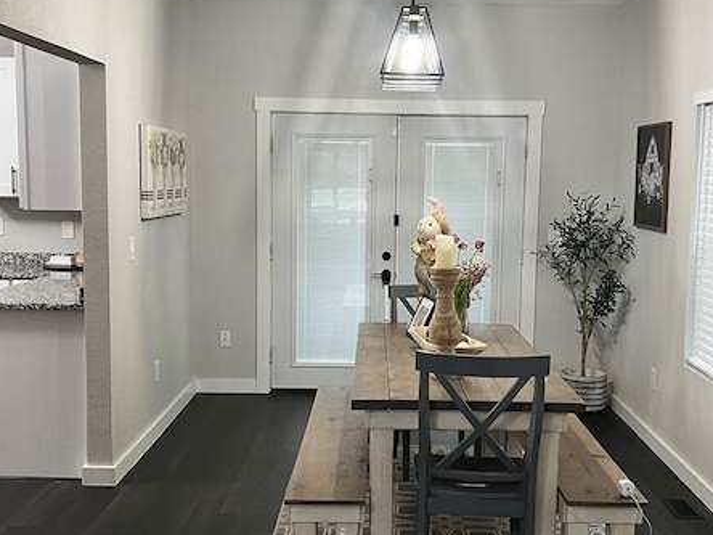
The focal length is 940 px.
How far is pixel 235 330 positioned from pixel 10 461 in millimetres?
2066

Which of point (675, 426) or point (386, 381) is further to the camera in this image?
point (675, 426)

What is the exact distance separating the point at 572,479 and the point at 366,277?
306cm

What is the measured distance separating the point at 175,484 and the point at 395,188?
256 cm

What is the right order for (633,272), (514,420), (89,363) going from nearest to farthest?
(514,420) → (89,363) → (633,272)

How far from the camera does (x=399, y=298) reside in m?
5.10

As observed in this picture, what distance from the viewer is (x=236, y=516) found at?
165 inches

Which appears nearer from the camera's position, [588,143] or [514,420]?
[514,420]

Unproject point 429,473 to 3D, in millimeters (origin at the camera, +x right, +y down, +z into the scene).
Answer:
(254, 714, 3238)

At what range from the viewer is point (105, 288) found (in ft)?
14.5

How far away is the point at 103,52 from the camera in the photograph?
4.32m

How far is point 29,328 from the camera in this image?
449 cm

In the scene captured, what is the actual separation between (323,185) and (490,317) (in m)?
1.45

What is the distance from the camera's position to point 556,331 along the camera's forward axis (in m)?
6.32

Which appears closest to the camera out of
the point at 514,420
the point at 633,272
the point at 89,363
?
the point at 514,420

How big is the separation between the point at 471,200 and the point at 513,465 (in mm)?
3224

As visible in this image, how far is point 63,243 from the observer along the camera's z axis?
19.8 ft

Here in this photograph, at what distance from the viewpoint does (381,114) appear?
618 cm

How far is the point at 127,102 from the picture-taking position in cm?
473

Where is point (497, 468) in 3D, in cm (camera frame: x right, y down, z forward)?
(52, 75, 347)

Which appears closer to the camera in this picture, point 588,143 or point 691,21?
point 691,21

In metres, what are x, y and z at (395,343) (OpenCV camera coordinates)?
(0.18, 0.35, 4.34)

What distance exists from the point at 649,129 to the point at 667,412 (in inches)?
63.0
